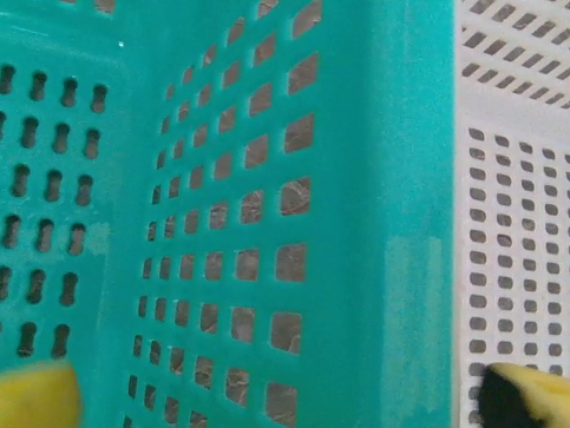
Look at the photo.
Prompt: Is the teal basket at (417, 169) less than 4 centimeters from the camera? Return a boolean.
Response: False

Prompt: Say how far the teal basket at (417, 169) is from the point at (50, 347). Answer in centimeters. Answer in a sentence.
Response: From the teal basket at (417, 169) to the point at (50, 347) it is 12 centimeters.

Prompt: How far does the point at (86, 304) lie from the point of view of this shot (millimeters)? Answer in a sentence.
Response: Relative to the camera, the point at (86, 304) sits at a depth of 135 millimeters.

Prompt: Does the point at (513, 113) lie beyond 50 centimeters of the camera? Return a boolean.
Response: False

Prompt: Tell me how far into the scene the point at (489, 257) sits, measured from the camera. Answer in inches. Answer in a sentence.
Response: The point at (489, 257) sits 8 inches from the camera.

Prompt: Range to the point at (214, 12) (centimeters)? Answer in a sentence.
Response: From where the picture was taken, the point at (214, 12) is about 11 centimeters away.

